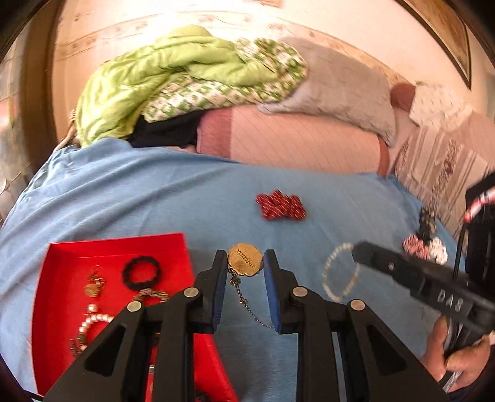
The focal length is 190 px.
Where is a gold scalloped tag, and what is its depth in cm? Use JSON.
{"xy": [244, 257], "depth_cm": 12.5}
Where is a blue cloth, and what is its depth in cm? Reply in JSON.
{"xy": [109, 189], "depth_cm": 34.9}
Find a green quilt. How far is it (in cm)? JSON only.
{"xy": [188, 70], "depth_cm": 49.2}
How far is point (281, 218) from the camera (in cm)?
37.5
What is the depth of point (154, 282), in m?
0.212
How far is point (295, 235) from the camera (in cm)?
34.2
